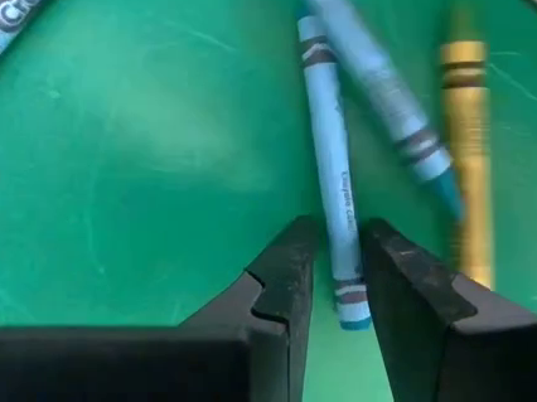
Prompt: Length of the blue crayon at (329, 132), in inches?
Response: ~3.2in

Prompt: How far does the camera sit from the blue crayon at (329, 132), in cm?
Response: ~10.2cm

